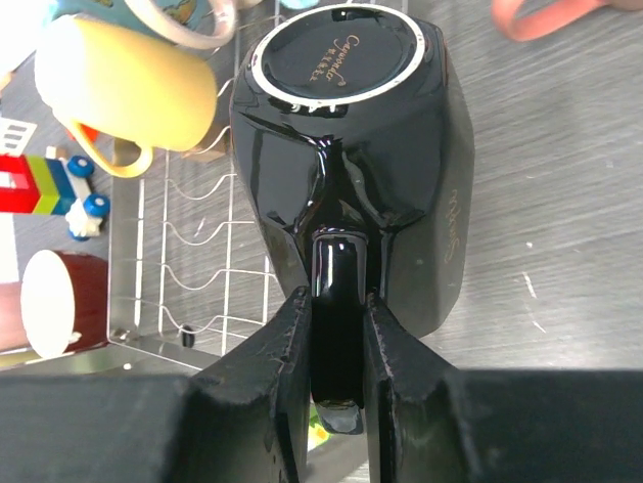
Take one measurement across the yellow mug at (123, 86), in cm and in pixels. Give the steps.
Physical size ≈ 10.5 cm
Edge pixels: (97, 163), (142, 35)
Size in the image = sqrt((142 - 97)^2 + (163 - 35)^2) = 136 px
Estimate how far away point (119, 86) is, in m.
0.298
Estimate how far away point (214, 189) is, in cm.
42.5
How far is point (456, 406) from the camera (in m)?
0.036
